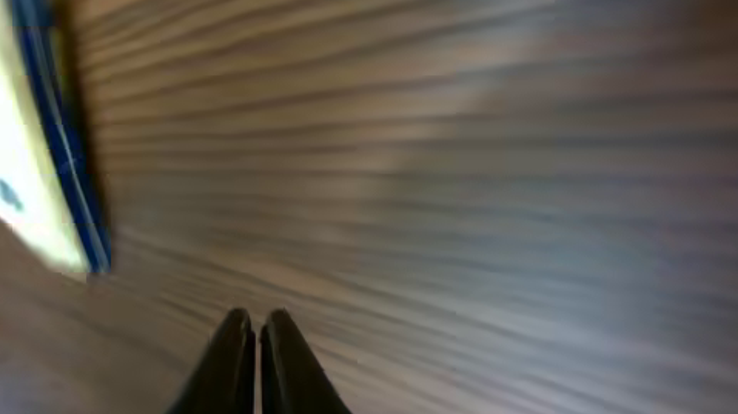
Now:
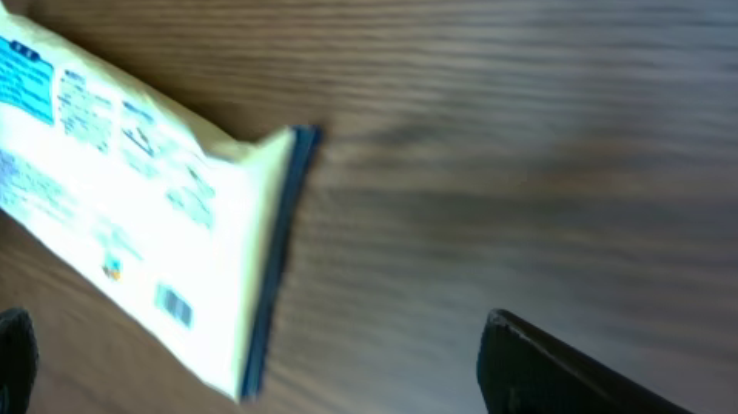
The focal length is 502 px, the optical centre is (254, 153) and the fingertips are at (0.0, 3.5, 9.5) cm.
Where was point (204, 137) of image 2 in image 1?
out of view
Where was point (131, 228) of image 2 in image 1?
out of view
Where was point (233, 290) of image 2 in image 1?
[26, 154]
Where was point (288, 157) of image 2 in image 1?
out of view
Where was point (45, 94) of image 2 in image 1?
out of view
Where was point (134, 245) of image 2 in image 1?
out of view
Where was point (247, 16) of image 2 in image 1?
out of view
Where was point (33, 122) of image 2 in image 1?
out of view
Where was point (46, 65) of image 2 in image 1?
out of view
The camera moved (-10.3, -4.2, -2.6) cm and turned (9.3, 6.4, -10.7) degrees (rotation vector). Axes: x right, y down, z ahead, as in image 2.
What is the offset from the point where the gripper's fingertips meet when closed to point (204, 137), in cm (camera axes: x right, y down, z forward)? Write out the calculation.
In image 1: out of view, so can't triangulate
Depth ~ 20.2 cm
Right of the camera = (x - centre x) * depth / focal length = (204 - 254) * 20.2 / 502 = -2.0 cm
Down from the camera = (y - centre y) * depth / focal length = (137 - 153) * 20.2 / 502 = -0.6 cm
Offset = (right, down, depth) - fingertips = (-2.0, -0.6, 20.2) - (0.0, 3.5, 9.5) = (-2.0, -4.1, 10.7) cm
Between the fingers? no
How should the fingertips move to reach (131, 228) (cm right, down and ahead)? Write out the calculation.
In image 1: out of view, so can't triangulate
Depth ~ 23.7 cm
Right of the camera = (x - centre x) * depth / focal length = (131 - 254) * 23.7 / 502 = -5.8 cm
Down from the camera = (y - centre y) * depth / focal length = (228 - 153) * 23.7 / 502 = 3.5 cm
Offset = (right, down, depth) - fingertips = (-5.8, 3.5, 23.7) - (0.0, 3.5, 9.5) = (-5.8, 0.0, 14.2) cm
Between the fingers? no
